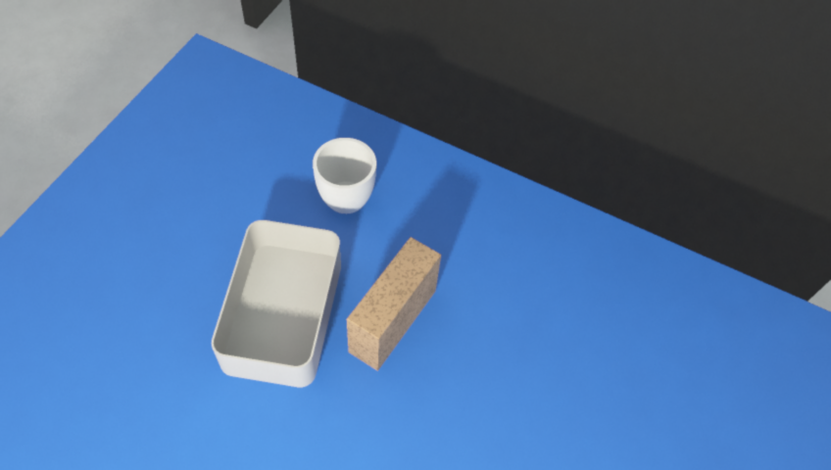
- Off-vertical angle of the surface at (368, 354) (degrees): 0°
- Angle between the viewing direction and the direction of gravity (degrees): 31°
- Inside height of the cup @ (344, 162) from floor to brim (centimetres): 7cm
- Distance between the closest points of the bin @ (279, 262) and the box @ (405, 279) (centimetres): 3cm
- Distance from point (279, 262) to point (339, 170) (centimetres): 14cm
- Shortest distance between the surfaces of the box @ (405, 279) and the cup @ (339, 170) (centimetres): 10cm
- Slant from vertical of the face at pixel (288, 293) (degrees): 90°
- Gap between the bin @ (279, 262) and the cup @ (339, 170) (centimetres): 5cm
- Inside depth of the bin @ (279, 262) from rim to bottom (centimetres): 5cm
